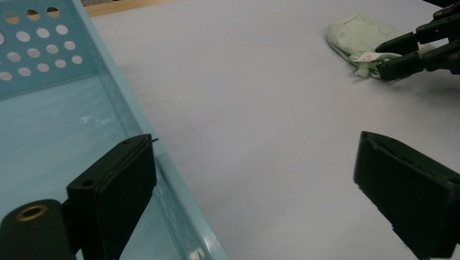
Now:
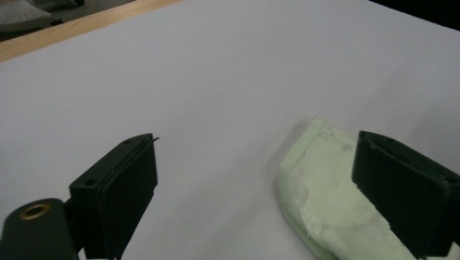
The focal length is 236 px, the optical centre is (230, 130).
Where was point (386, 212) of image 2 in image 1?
on the gripper
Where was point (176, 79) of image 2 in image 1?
[259, 39]
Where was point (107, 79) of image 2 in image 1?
[203, 32]
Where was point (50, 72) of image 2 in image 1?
[156, 22]
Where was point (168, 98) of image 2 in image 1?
[255, 51]
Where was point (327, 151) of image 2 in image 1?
[392, 105]
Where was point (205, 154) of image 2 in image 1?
[289, 92]
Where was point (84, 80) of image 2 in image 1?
[184, 30]
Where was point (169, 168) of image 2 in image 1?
[261, 97]
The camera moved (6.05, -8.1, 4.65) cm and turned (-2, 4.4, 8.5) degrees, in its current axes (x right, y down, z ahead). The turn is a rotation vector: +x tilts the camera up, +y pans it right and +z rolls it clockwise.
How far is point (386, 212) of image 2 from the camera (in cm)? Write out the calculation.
In image 1: it moves with the camera, so can't triangulate
Depth ≈ 7.7 cm
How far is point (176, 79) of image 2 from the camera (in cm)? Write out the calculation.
In image 1: (259, 39)
Lens distortion: small
Corrected for the turn = (259, 39) rotated by (2, -4.4, -8.5) degrees = (227, 28)
Parallax in x = 227 − 176 = 51 px
Pixels from centre = 227 − 230 = -3 px
Depth = (focal length × move right − pixels from centre × move ahead) / parallax = (236 × 6.05 − (-3) × 4.65) / 51 = (1427.8 − (-13.95)) / 51 = 1441.75 / 51 = 28.3 cm
